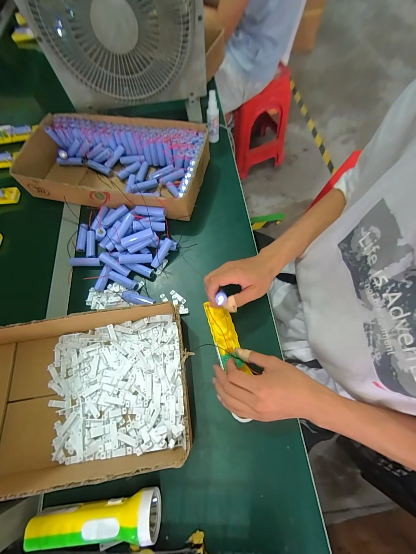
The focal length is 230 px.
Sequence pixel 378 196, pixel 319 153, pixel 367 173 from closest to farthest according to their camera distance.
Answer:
pixel 378 196, pixel 367 173, pixel 319 153

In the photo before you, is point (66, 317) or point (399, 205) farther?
point (66, 317)

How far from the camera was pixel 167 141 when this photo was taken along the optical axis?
52.1 cm

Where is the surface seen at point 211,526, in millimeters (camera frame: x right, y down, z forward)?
(4, 346, 313)

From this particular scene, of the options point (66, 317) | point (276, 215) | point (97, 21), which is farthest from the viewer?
point (276, 215)

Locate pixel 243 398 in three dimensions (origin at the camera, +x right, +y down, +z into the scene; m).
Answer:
(0.049, 0.167, 0.311)

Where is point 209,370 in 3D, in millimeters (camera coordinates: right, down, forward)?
(2, 163, 392)

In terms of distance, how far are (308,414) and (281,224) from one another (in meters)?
1.241

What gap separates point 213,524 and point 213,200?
57.5 centimetres

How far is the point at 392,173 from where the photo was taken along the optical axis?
0.849ft

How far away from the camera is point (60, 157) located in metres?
0.572

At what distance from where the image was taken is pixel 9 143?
658 millimetres

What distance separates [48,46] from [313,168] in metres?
1.636

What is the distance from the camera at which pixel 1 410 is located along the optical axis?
381 millimetres

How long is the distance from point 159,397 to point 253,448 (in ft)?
0.535

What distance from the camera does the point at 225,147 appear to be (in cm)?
64.6

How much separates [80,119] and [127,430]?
0.700 meters

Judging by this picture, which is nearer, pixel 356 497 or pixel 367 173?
pixel 367 173

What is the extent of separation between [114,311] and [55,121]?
0.540 metres

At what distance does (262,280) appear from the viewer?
376mm

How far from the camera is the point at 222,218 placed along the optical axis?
52.9 cm

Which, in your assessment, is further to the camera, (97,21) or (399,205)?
(97,21)

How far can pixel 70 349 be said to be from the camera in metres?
0.406
